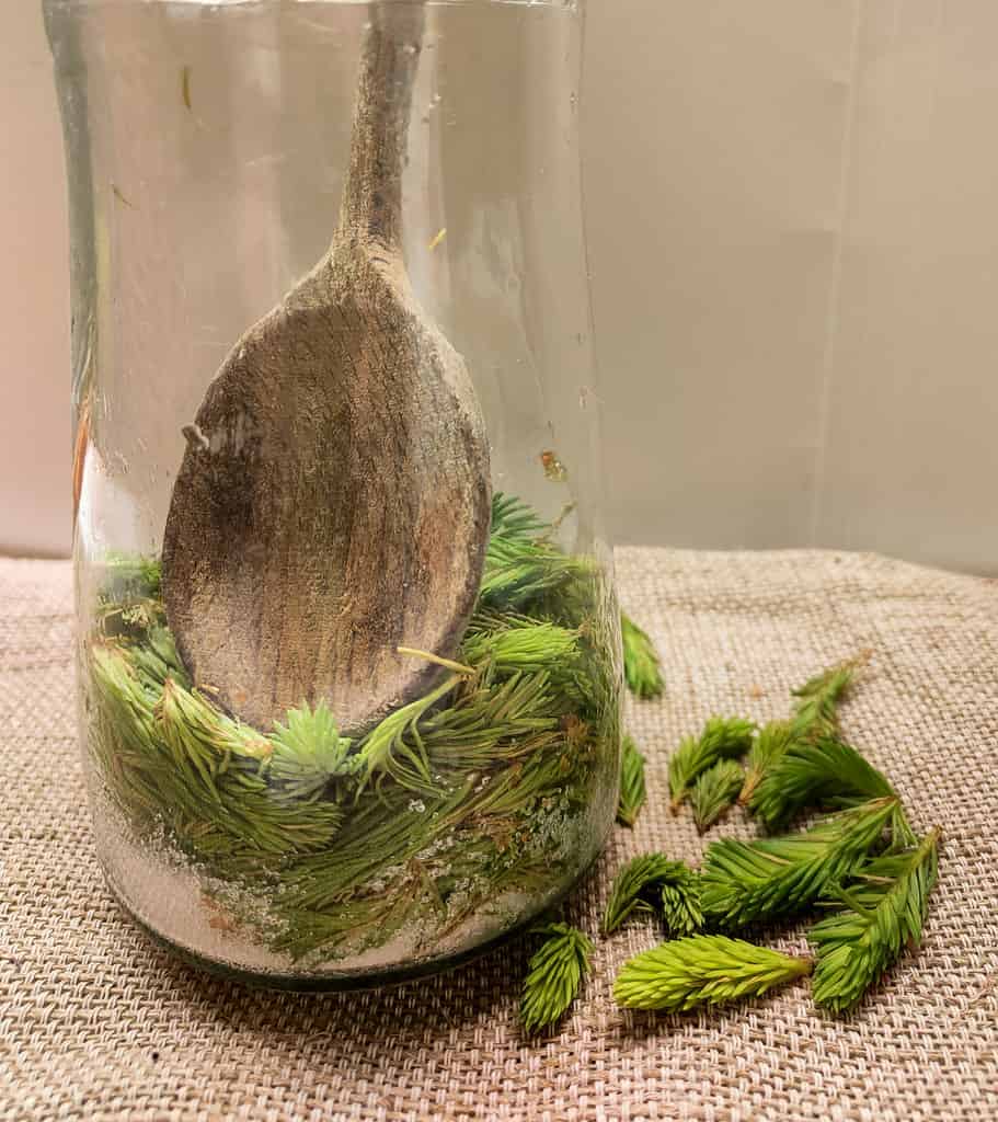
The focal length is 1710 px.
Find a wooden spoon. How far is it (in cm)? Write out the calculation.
Pixel: (336, 462)
Opposite edges: (270, 726), (404, 8)
Apparent span = sqrt((404 - 270)^2 + (726 - 8)^2) = 730 px
Actual span: about 13.5 cm
Depth = focal length * actual span / apparent span = 1710 * 13.5 / 730 = 31.6 cm
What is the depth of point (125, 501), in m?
0.335
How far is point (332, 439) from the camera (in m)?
0.315
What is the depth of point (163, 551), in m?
0.324
